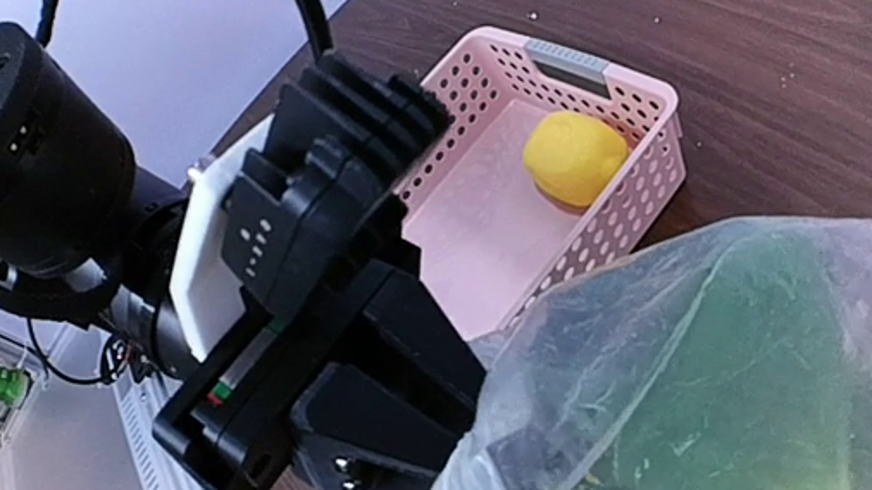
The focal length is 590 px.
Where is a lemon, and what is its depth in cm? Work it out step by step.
Position in the image: (573, 150)
Endpoints: (546, 193), (598, 120)
Apparent span = √((598 - 546)² + (193 - 120)²) = 90 px
True span ≈ 6.4 cm
Depth = focal length × true span / apparent span = 590 × 6.4 / 90 = 42.0 cm
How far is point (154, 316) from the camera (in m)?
0.161
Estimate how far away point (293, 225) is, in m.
0.084
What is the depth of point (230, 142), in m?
0.757
